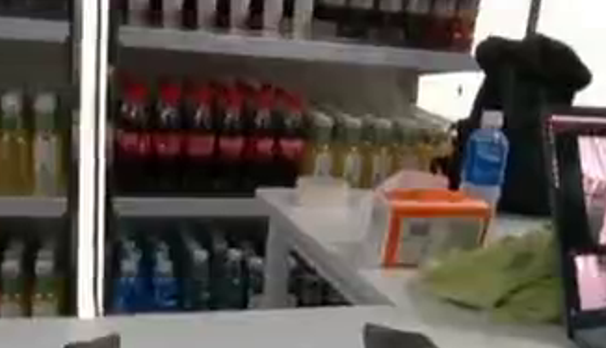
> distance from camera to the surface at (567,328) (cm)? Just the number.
66
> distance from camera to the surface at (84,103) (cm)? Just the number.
112
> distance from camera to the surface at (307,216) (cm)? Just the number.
107
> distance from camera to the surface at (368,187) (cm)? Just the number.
151
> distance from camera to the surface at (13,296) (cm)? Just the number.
125
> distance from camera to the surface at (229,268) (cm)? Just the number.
141
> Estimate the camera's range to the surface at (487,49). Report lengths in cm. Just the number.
131
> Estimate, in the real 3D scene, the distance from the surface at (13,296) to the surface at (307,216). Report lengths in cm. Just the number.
68
